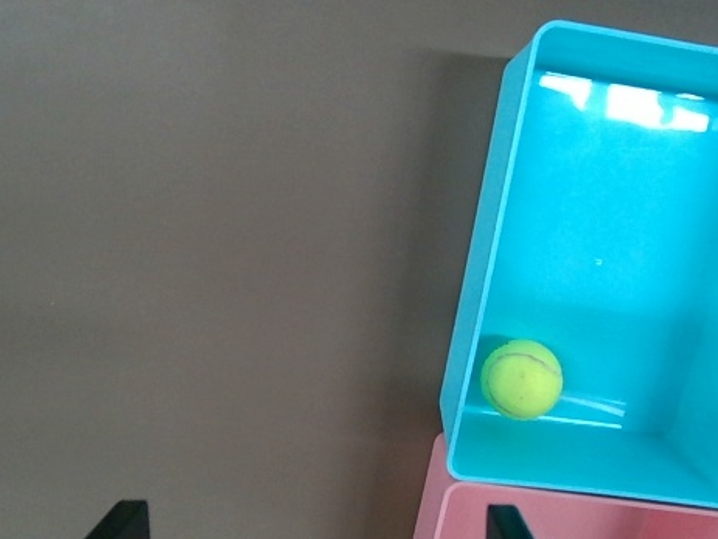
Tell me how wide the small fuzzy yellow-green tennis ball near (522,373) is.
Maybe 2.4 inches.
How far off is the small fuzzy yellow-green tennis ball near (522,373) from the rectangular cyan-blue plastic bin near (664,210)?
7.3 inches or so.
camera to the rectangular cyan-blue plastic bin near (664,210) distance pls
About 19.6 inches from the camera.
